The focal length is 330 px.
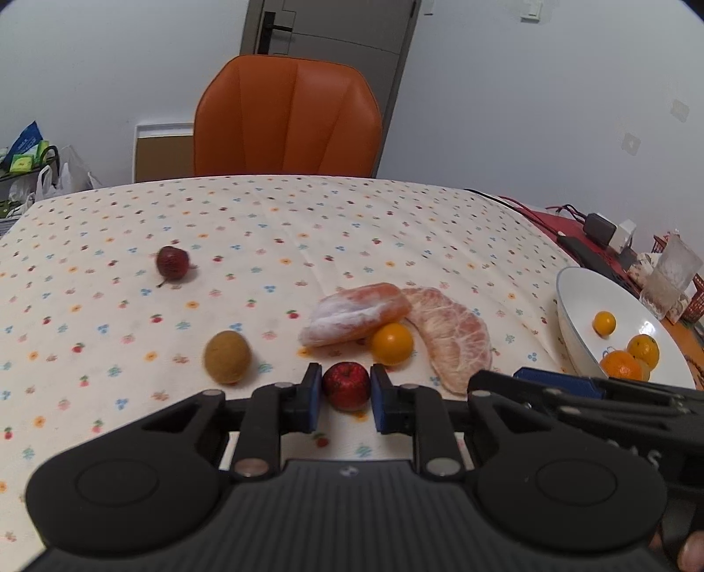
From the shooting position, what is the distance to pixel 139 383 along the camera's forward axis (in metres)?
0.143

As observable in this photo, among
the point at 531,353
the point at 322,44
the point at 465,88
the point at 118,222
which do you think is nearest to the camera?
the point at 531,353

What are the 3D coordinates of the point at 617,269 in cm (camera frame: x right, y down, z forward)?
(49.4, -4.4, 44.8)

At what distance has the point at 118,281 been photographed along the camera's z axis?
194mm

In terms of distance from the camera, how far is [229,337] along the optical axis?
0.513 feet

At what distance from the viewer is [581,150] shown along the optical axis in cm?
72.8

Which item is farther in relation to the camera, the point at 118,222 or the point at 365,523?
the point at 118,222

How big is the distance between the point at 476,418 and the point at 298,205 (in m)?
0.288

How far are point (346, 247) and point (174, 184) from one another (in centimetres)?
22.2

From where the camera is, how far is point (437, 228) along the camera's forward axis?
35.2 cm

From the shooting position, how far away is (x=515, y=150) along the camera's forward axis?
97.5 centimetres

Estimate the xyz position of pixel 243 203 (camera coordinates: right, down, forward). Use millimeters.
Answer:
(-106, -91, 312)

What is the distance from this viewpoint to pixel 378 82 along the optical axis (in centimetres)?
154.4

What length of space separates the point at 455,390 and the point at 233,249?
19.4cm

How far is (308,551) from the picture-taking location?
3.9 cm

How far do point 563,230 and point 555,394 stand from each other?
529 millimetres

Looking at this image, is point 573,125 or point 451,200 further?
point 573,125
